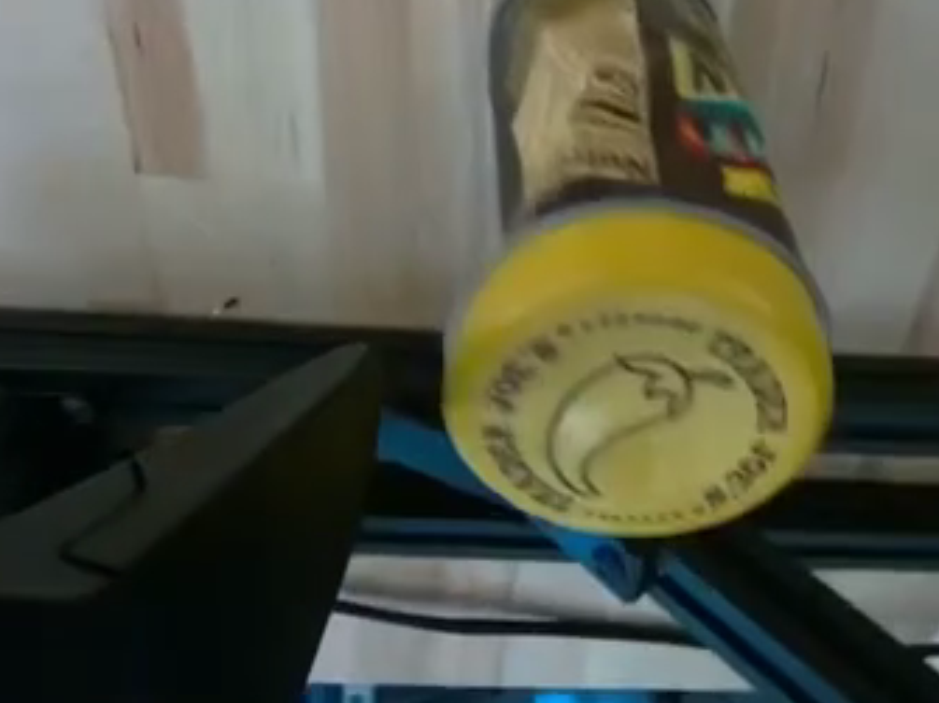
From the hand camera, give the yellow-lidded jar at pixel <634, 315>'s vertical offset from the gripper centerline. Up: 1.0 cm
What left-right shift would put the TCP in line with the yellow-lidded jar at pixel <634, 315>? Left: 0.5 cm
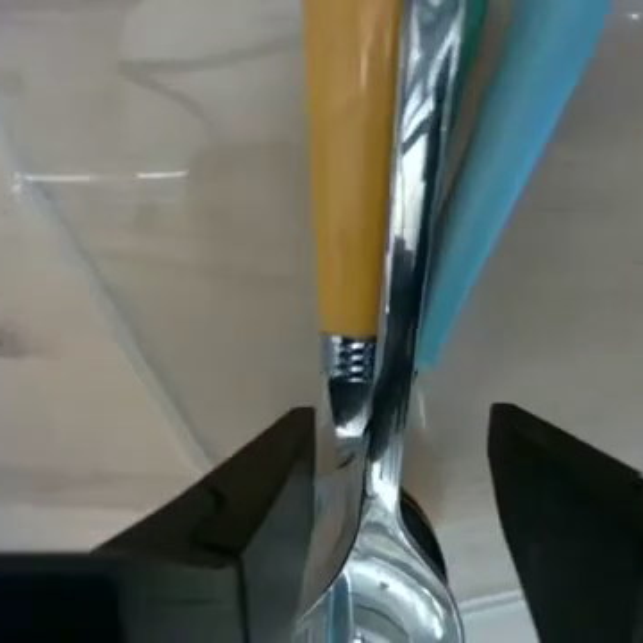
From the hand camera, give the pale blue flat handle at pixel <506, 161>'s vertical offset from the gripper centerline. Up: 4.9 cm
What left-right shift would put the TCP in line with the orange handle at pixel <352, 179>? Left: 1.0 cm
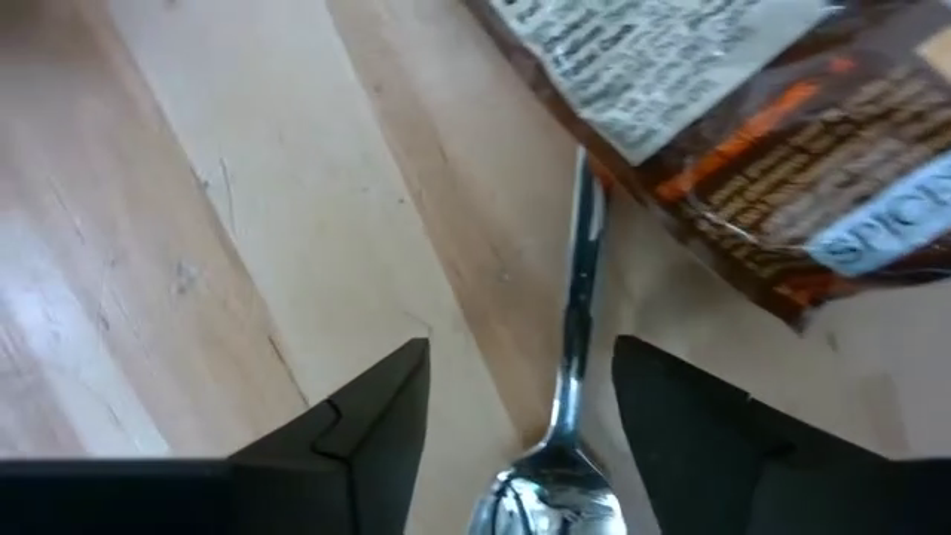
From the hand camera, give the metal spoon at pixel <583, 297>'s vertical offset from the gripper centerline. Up: 1.0 cm
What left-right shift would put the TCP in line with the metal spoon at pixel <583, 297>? Right: 1.4 cm
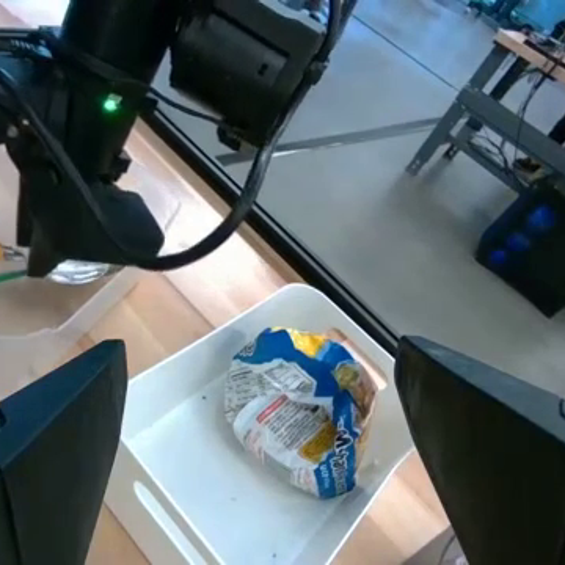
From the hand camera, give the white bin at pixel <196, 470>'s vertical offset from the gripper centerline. Down: 18.0 cm
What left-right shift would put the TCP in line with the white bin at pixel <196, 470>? Left: 3.0 cm
